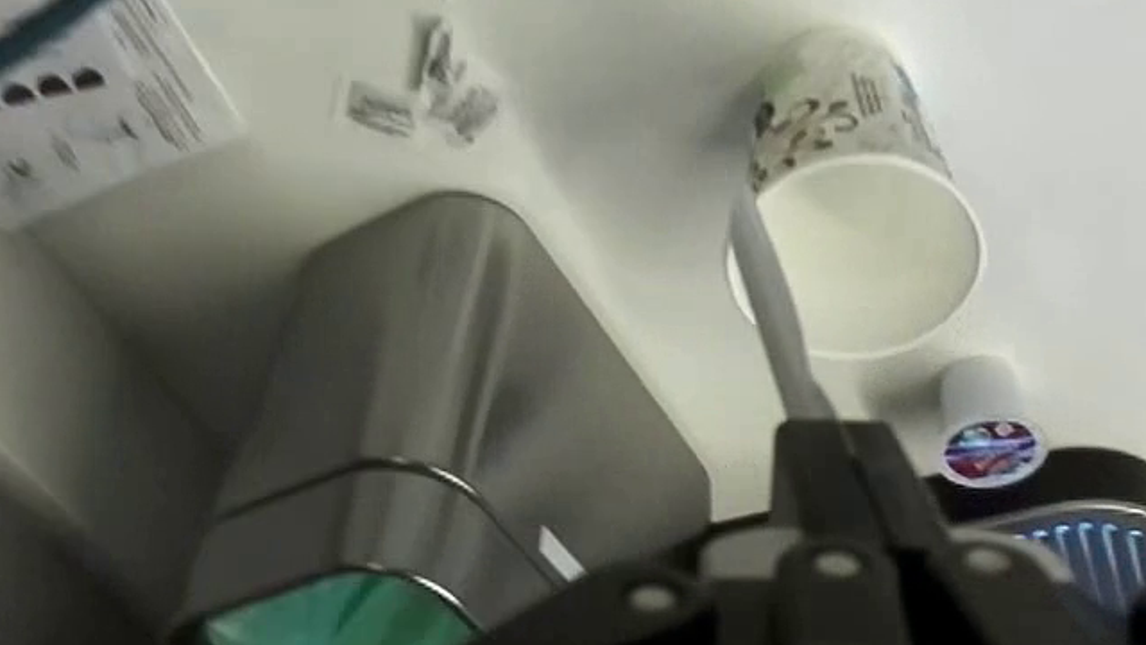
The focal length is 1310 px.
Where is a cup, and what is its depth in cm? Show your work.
Pixel: (872, 226)
Edge pixels: (803, 36), (914, 345)
Apparent span = √((914 − 803)² + (345 − 36)²) = 328 px
Actual span ≈ 12.7 cm
Depth = focal length × actual span ÷ apparent span = 1310 × 12.7 ÷ 328 = 50.7 cm
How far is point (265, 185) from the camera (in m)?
0.590
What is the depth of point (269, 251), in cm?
61.5
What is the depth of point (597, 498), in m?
0.570
